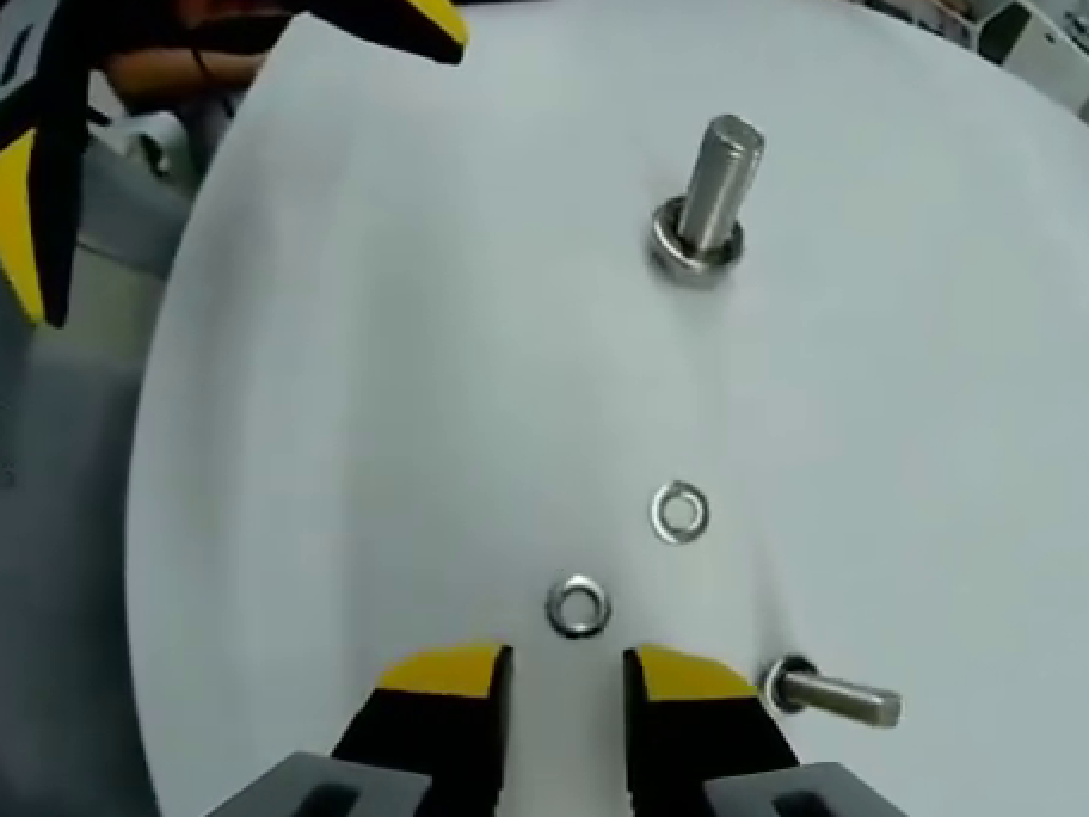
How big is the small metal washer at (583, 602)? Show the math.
Physical span ≈ 1.9 cm
Edges: (556, 630), (600, 586)
Span in the image = √((600 - 556)² + (630 - 586)²) = 62 px
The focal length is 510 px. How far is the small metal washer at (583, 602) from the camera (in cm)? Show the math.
Distance from the camera = focal length · physical span / span in the image = 510 · 1.9 / 62 = 15.6 cm
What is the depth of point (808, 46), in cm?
25.9
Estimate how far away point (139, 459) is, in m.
0.162
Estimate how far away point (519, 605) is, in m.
0.146
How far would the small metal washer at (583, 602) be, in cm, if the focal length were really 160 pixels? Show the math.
Distance from the camera = focal length · physical span / span in the image = 160 · 1.9 / 62 = 4.9 cm
